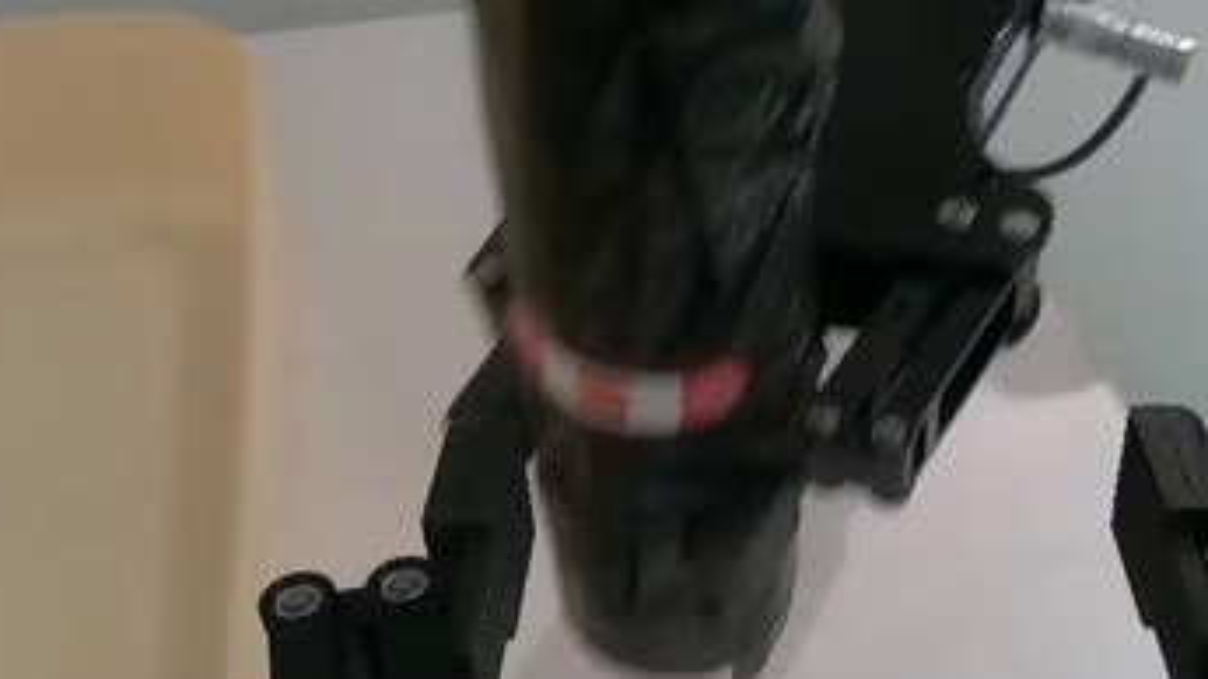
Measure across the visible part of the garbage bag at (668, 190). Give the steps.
Actual size ~ 3.4 cm
Endpoints: (498, 190), (810, 190)
Size in the image = 810 - 498 = 312 px
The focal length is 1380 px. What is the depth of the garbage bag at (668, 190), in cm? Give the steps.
Depth = focal length * actual size / size in the image = 1380 * 3.4 / 312 = 15.0 cm
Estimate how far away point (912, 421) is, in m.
0.199
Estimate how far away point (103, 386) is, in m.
0.482
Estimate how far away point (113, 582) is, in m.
0.425
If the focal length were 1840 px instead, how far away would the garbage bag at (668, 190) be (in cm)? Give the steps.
Depth = focal length * actual size / size in the image = 1840 * 3.4 / 312 = 20.1 cm
